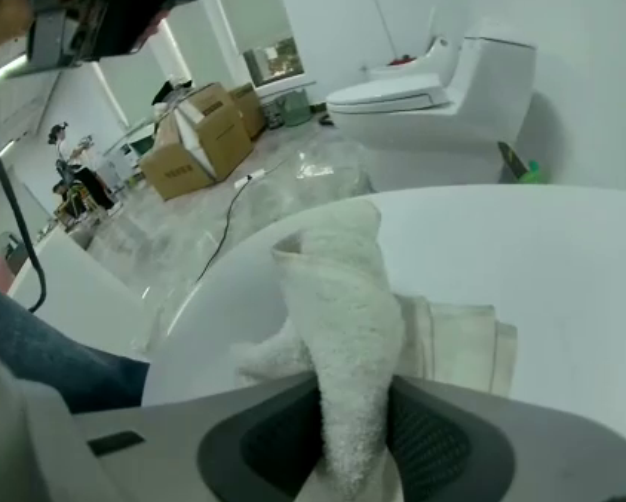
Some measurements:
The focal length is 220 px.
What's the camera's distance to the spot at pixel (413, 58) (centimeters)? A rough figure will do.
=> Approximately 151 cm.
What's the camera's distance to the spot at pixel (238, 100) (centimeters)? A rough figure will do.
=> Approximately 192 cm.
What's the camera's distance to the spot at pixel (334, 97) (centimeters)? A rough figure will do.
=> Approximately 77 cm.
What's the camera's distance to the spot at pixel (209, 122) (centimeters)? A rough figure will do.
=> Approximately 150 cm.
What's the camera's distance to the spot at pixel (189, 110) (centimeters)? A rough figure will do.
=> Approximately 138 cm.
What's the camera's distance to the spot at pixel (198, 184) (centimeters)? A rough figure will do.
=> Approximately 173 cm.
Judge whether the spot at pixel (149, 266) lies more than 87 cm away from the camera.
=> Yes.
